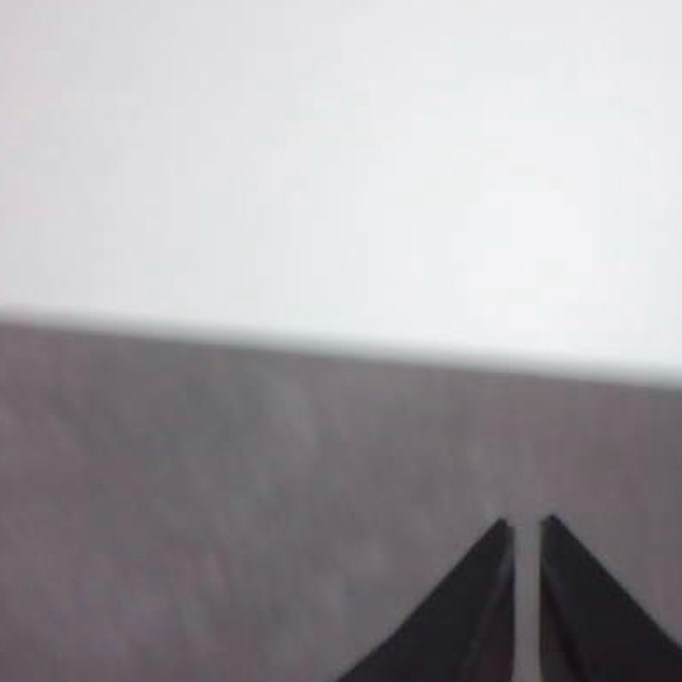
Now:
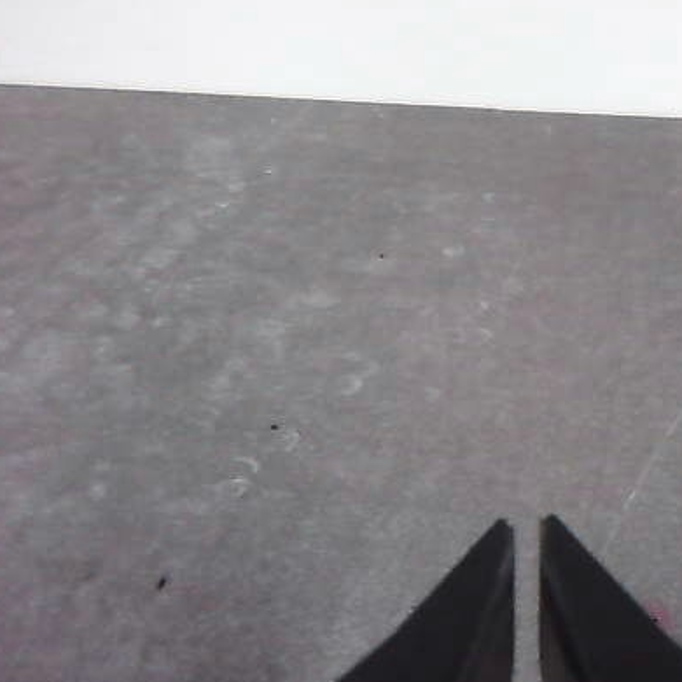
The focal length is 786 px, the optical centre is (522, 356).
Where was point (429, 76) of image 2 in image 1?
[487, 341]
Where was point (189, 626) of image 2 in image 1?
out of view
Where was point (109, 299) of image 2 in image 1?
[205, 563]
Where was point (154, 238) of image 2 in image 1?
[245, 498]
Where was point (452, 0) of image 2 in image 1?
[512, 285]
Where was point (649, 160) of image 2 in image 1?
[678, 433]
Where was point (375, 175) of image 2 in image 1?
[435, 438]
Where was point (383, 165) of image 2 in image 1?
[443, 427]
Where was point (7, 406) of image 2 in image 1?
[118, 673]
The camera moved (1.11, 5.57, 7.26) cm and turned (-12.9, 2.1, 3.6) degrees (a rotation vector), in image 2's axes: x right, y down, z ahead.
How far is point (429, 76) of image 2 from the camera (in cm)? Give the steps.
Match in image 1: (487, 341)
Lens distortion: small
With the camera's turn undone = (487, 341) rotated by (12.9, -2.1, -3.6) degrees = (450, 163)
Parallax in y = 163 - 76 = 87 px
Pixels from centre = 163 - 356 = -193 px
Depth = (focal length * move down - pixels from centre * move ahead) / parallax = (786 * 5.57 - (-193) * 7.26) / 87 = (4378.02 - (-1401.18)) / 87 = 5779.2 / 87 = 66.4 cm
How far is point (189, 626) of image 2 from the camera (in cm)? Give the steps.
Match in image 1: out of view, so can't triangulate
Depth ~ 24.3 cm
